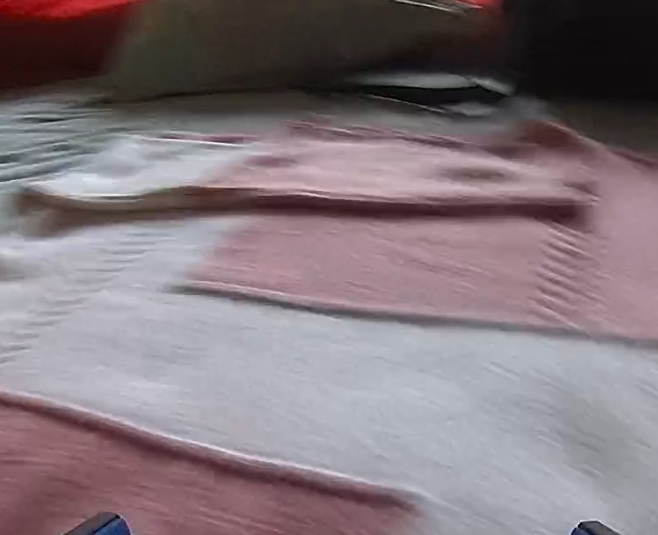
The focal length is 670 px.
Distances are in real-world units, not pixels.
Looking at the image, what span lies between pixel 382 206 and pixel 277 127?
0.25m

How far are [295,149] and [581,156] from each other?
0.650 ft

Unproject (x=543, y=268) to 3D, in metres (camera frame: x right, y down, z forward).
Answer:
(0.100, -0.001, 0.306)

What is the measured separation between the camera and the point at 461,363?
0.813ft

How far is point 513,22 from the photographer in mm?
668

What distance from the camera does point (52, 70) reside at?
3.205 feet

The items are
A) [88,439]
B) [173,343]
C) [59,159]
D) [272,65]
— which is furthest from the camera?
[272,65]

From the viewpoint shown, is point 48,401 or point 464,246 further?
point 464,246

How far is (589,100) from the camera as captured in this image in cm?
64.8

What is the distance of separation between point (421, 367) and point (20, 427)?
15.1 centimetres

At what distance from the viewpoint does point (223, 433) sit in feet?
0.72

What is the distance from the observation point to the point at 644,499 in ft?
0.59

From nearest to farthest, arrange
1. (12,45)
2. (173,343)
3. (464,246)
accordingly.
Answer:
(173,343)
(464,246)
(12,45)

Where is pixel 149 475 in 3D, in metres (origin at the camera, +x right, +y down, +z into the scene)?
(-0.058, 0.065, 0.205)

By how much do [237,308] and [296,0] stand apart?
1.831 ft

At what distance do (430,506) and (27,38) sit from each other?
3.375 feet

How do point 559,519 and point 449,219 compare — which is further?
point 449,219

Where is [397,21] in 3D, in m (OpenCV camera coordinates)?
(0.073, -0.276, 0.720)

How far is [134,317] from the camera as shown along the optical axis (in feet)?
0.95

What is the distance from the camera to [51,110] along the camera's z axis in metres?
0.76

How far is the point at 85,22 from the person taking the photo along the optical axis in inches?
36.86

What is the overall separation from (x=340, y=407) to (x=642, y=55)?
547 mm

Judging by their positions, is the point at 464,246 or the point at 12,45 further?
the point at 12,45
